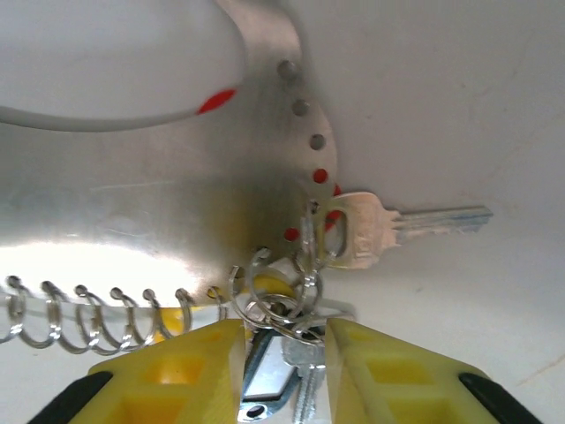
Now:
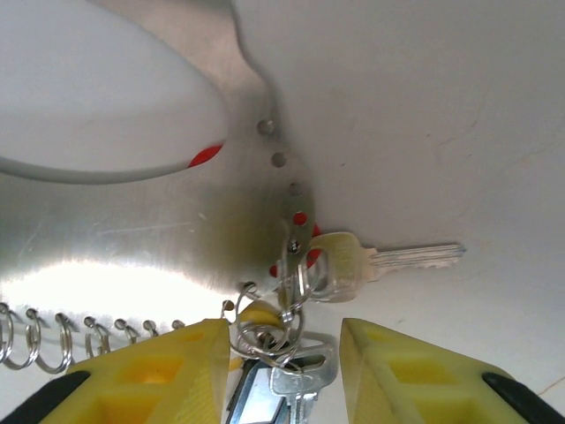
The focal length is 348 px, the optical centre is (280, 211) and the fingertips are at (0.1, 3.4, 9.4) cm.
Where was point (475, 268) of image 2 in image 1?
[500, 234]
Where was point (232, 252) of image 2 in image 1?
[243, 213]
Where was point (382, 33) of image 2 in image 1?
out of view
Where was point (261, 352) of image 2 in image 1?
[276, 320]
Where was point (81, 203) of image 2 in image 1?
[70, 154]
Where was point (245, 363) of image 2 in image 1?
[257, 333]
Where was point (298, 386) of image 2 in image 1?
[313, 356]
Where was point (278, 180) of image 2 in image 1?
[298, 132]
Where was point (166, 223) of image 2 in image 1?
[170, 179]
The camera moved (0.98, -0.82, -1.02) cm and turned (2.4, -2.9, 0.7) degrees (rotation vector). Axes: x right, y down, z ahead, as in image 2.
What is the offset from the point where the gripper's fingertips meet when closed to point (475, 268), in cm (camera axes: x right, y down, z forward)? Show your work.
Match in image 1: (500, 234)
Lens distortion: small
Without the rotation = (500, 234) rotated by (-2.4, 2.9, -0.7) degrees = (527, 247)
Parallax in x = 527 - 475 = 52 px
Pixels from centre = 527 - 280 = 247 px
Depth = (focal length * move right - pixels from centre * move ahead) / parallax = (348 * 0.98 - 247 * (-1.02)) / 52 = (341.04 - (-251.94)) / 52 = 592.98 / 52 = 11.4 cm
Right of the camera = (x - centre x) * depth / focal length = (475 - 280) * 11.4 / 348 = 6.4 cm
Down from the camera = (y - centre y) * depth / focal length = (268 - 211) * 11.4 / 348 = 1.9 cm
Offset = (right, down, depth) - fingertips = (6.4, 1.9, 11.4) - (0.1, 3.4, 9.4) = (6.3, -1.5, 2.0) cm
Between the fingers? no
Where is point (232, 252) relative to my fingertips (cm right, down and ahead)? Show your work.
Match in image 1: (243, 213)
Lens distortion: small
Without the rotation = (243, 213) rotated by (-2.4, 2.9, -0.7) degrees = (261, 228)
Parallax in x = 261 - 232 = 29 px
Pixels from centre = 261 - 280 = -19 px
Depth = (focal length * move right - pixels from centre * move ahead) / parallax = (348 * 0.98 - (-19) * (-1.02)) / 29 = (341.04 - 19.38) / 29 = 321.66 / 29 = 11.1 cm
Right of the camera = (x - centre x) * depth / focal length = (232 - 280) * 11.1 / 348 = -1.5 cm
Down from the camera = (y - centre y) * depth / focal length = (252 - 211) * 11.1 / 348 = 1.3 cm
Offset = (right, down, depth) - fingertips = (-1.5, 1.3, 11.1) - (0.1, 3.4, 9.4) = (-1.6, -2.1, 1.7) cm
Between the fingers? no
